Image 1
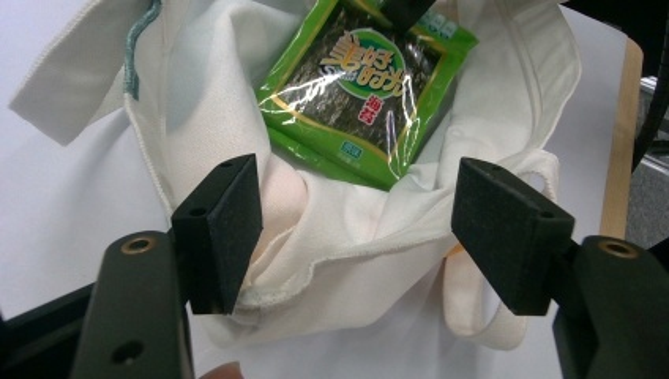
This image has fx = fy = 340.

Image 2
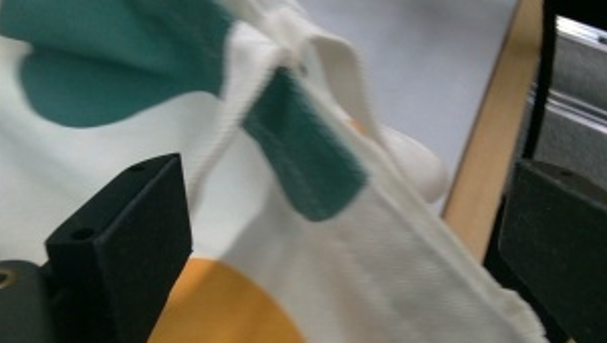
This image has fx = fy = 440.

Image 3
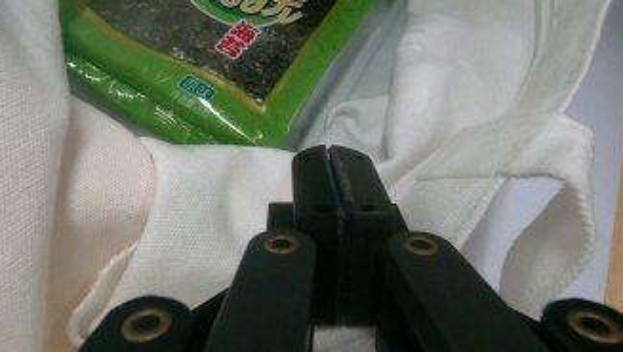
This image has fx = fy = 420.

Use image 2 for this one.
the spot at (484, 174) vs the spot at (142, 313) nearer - The spot at (142, 313).
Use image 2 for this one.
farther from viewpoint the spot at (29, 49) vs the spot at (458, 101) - The spot at (458, 101).
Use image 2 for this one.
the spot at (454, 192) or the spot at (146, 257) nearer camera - The spot at (146, 257).
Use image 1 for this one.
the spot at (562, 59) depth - 20.6 cm.
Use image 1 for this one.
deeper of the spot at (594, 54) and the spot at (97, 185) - The spot at (594, 54).
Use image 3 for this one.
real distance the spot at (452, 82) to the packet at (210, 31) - 9.5 cm.
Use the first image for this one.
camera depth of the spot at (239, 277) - 9.1 cm.
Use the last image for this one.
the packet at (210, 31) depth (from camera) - 16.4 cm.
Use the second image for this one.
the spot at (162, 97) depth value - 21.5 cm.
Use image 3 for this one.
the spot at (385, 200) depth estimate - 8.8 cm.
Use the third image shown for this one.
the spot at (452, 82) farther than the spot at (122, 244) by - 4.5 cm.
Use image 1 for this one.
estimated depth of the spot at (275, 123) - 21.2 cm.
